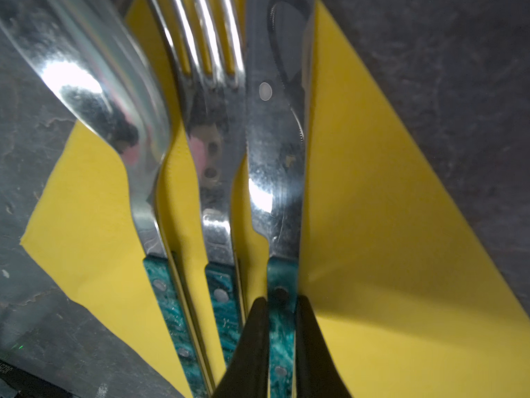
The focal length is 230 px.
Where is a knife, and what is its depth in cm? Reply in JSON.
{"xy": [280, 3], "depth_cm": 5.5}
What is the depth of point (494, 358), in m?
0.08
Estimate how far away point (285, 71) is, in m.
0.06
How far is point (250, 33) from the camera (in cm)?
5.8
